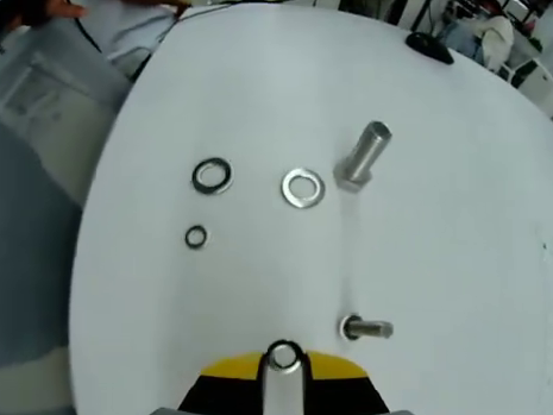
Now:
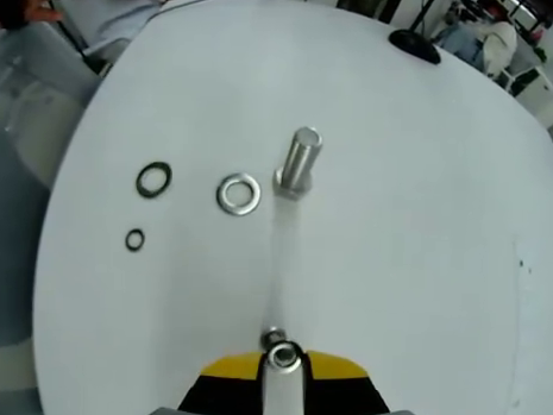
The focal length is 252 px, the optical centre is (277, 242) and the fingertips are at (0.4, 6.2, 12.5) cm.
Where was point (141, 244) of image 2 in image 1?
[203, 241]
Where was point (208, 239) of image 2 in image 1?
[276, 233]
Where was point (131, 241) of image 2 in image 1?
[191, 239]
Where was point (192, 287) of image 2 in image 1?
[263, 282]
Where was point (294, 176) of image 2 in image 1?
[357, 168]
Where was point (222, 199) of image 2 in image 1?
[286, 192]
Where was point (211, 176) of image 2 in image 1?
[271, 170]
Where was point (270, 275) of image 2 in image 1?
[340, 265]
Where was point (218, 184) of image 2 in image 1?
[280, 178]
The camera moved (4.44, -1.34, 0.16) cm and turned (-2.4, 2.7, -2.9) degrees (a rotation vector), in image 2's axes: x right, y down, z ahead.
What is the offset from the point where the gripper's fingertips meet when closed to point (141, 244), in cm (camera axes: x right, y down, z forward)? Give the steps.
Match in image 1: (203, 241)
Lens distortion: too large to triangulate
Depth by eye ~ 18.0 cm
Right of the camera ~ -10.8 cm
Down from the camera ~ 0.1 cm
From the fingertips = (right, down, depth) - fingertips = (-10.8, 0.1, 18.0) - (0.4, 6.2, 12.5) = (-11.2, -6.1, 5.5) cm
Between the fingers? no
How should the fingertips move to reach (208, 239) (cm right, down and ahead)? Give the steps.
Match in image 1: (276, 233)
Lens distortion: small
Corrected for the turn = (276, 233) rotated by (2.4, -2.7, 2.9) degrees = (265, 222)
Disparity in x = 265 - 208 = 57 px
Pixels from centre = 265 - 277 = -12 px
Depth = (focal length * move right - pixels from centre * move ahead) / disparity = (252 * 4.44 - (-12) * 0.16) / 57 = (1118.88 - (-1.92)) / 57 = 1120.8 / 57 = 19.7 cm
Right of the camera = (x - centre x) * depth / focal length = (208 - 277) * 19.7 / 252 = -5.4 cm
Down from the camera = (y - centre y) * depth / focal length = (239 - 242) * 19.7 / 252 = -0.2 cm
From the fingertips = (right, down, depth) - fingertips = (-5.4, -0.2, 19.7) - (0.4, 6.2, 12.5) = (-5.8, -6.4, 7.2) cm
Between the fingers? no
